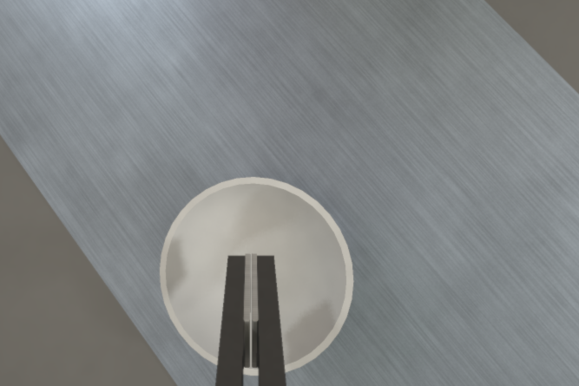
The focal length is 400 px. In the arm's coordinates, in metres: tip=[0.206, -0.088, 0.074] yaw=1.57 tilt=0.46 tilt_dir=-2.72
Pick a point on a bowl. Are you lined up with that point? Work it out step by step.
Bowl: pixel (259, 231)
Going straight down, the gripper lands at: (265, 259)
Gap right in the picture ≈ -0.003 m
Gap up in the picture ≈ 0.015 m
Picture right, in the arm's axes = (cos(yaw), sin(yaw)) = (cos(1.57), sin(1.57)) = (0.001, 1.000)
Picture up, in the arm's axes = (-sin(yaw), cos(yaw)) = (-1.000, 0.001)
Move = gap right * picture right + gap up * picture up = -0.003 * (0.001, 1.000) + 0.015 * (-1.000, 0.001) = (-0.015, -0.003) m
Target = tip + move = (0.206, -0.088) + (-0.015, -0.003) = (0.191, -0.091) m
Length of the move = sqrt((-0.015)^2 + (-0.003)^2) = 0.015 m
Lined up (within 0.02 m)? 0.015 < 0.02, so yes
